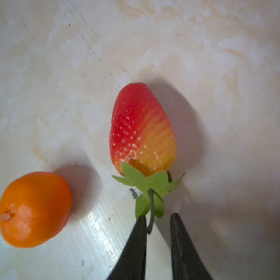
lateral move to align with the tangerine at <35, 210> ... left by 0.069 meters
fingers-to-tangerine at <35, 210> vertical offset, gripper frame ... up by 0.010 meters
